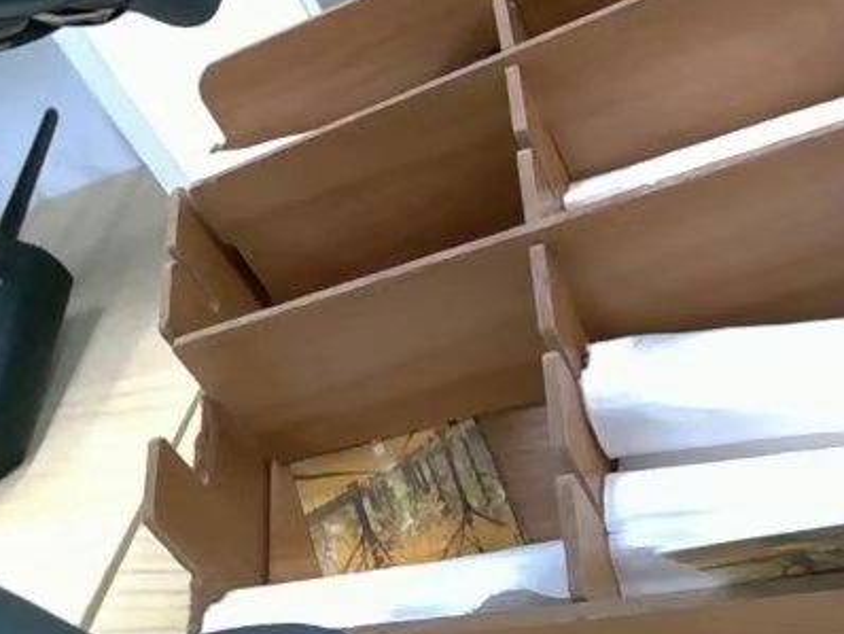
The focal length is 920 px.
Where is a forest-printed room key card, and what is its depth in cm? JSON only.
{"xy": [399, 497], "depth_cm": 23.8}
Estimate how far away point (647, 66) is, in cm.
21.3
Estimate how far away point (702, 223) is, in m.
0.190
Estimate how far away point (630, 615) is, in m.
0.160
